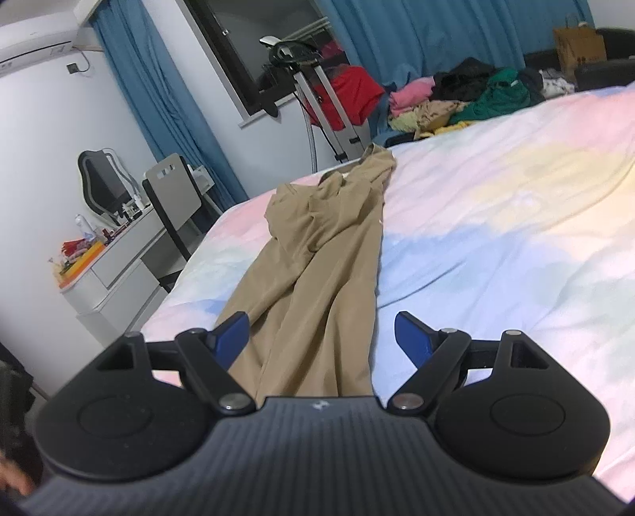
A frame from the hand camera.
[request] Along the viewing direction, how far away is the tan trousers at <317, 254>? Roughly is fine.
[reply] ~42 centimetres
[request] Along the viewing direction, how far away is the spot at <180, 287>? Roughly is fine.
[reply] ~61 centimetres
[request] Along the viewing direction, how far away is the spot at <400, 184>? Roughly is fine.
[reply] ~51 centimetres
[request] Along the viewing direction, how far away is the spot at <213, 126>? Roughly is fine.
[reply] ~183 centimetres
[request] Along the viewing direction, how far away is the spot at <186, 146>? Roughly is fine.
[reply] ~181 centimetres
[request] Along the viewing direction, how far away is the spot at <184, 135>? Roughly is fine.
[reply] ~179 centimetres
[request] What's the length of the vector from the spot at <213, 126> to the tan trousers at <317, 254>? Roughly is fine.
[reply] ~181 centimetres
